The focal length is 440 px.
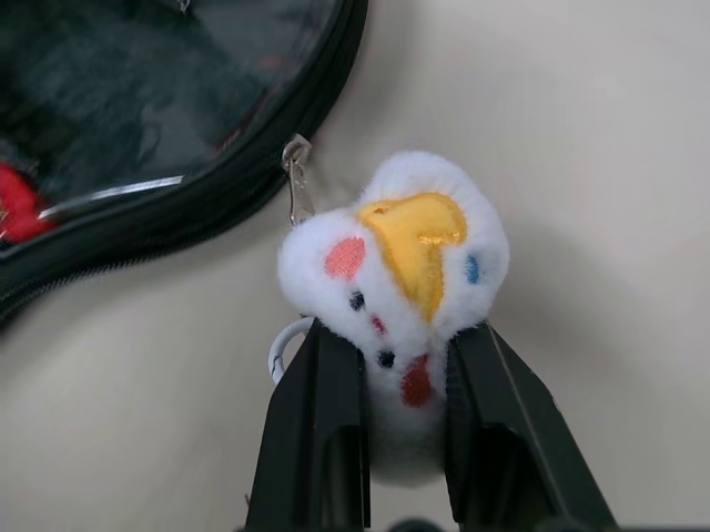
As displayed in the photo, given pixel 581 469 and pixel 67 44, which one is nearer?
pixel 581 469

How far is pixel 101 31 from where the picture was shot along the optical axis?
0.544 ft

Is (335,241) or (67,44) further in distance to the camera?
(67,44)

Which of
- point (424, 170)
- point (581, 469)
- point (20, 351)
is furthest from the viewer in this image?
point (20, 351)

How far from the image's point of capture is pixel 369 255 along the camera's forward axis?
0.070m

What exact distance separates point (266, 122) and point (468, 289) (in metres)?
0.093

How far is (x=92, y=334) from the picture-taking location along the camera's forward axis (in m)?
0.146

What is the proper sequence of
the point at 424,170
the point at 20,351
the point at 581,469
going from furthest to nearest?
the point at 20,351
the point at 424,170
the point at 581,469

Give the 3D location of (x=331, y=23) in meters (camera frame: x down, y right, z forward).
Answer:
(-0.085, -0.007, 0.150)

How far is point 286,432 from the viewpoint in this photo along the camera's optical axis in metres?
0.059

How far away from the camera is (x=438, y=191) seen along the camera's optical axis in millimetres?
81

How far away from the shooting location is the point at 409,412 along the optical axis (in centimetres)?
7.0

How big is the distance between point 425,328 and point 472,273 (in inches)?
0.49

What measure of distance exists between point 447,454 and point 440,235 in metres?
0.036

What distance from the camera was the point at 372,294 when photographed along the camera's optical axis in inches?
2.68

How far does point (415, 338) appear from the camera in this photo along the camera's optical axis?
6.8cm

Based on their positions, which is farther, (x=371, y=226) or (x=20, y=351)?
(x=20, y=351)

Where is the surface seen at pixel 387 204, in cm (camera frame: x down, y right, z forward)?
(-1.1, 0.7, 7.9)

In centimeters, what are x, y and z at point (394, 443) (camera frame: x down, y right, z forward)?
(2.9, 0.7, 7.1)

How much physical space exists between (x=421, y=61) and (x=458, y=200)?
0.106 m

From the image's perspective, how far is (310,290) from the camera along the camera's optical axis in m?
0.073
